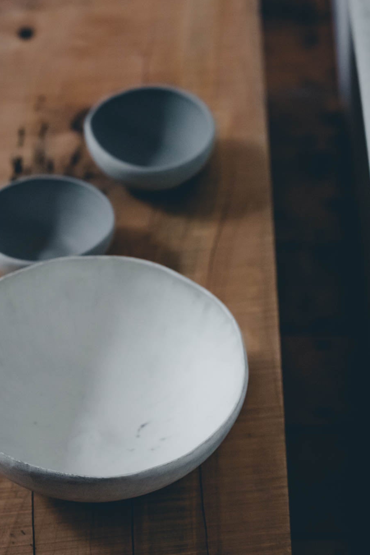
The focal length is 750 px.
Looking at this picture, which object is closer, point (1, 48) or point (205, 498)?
point (205, 498)

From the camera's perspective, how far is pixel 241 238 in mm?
1033

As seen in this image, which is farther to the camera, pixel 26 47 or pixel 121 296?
pixel 26 47

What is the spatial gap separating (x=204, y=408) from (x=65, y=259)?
0.25 metres

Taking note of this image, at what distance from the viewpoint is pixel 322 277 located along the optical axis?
153 cm

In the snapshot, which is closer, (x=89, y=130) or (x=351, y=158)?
(x=89, y=130)

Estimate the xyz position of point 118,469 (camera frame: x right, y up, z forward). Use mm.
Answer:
(-73, -211, 822)

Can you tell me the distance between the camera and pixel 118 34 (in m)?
1.32

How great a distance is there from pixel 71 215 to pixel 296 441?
55 cm

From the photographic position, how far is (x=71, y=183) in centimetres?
106

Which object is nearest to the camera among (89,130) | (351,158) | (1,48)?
(89,130)

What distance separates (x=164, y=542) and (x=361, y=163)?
88 centimetres

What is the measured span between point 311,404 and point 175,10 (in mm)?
755

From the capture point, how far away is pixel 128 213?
107 centimetres

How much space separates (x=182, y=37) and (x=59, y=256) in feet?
1.70

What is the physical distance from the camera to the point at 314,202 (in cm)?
167

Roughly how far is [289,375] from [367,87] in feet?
1.78

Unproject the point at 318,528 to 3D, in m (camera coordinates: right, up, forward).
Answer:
(0.21, -0.40, 1.17)

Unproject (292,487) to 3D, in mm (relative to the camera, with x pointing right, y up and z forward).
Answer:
(176, -343, 1216)

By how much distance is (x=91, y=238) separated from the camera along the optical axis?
103 cm

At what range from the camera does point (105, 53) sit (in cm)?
129

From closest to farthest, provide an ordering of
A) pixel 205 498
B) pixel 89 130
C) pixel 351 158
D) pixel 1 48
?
pixel 205 498 → pixel 89 130 → pixel 1 48 → pixel 351 158

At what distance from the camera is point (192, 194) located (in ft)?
3.60
